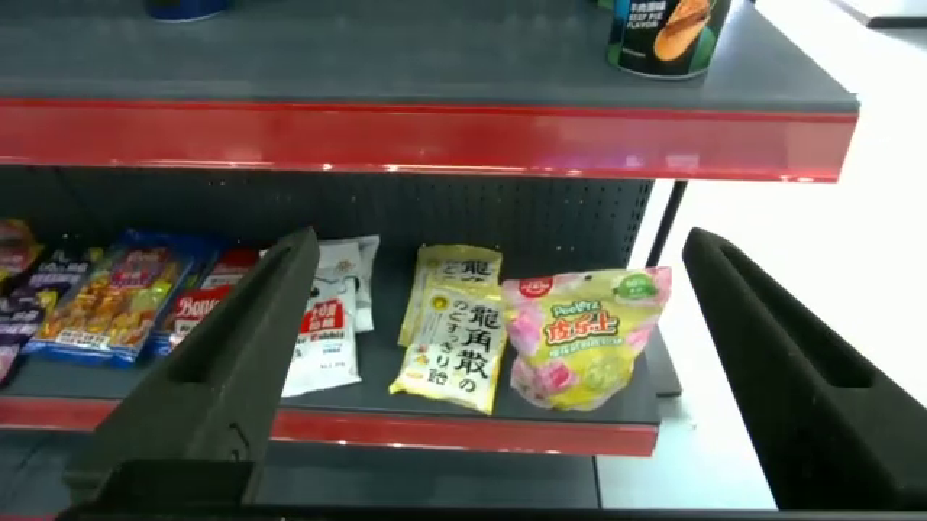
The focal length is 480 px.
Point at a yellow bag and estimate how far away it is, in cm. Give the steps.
Location: (452, 361)
Edges: (413, 332), (502, 353)
Apparent span = √((502 - 413)² + (353 - 332)²) = 91 px
Actual span ≈ 12.2 cm
Depth = focal length · actual span / apparent span = 480 · 12.2 / 91 = 64.4 cm
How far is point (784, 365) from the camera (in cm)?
8.5
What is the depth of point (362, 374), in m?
0.628
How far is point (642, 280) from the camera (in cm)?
48.4
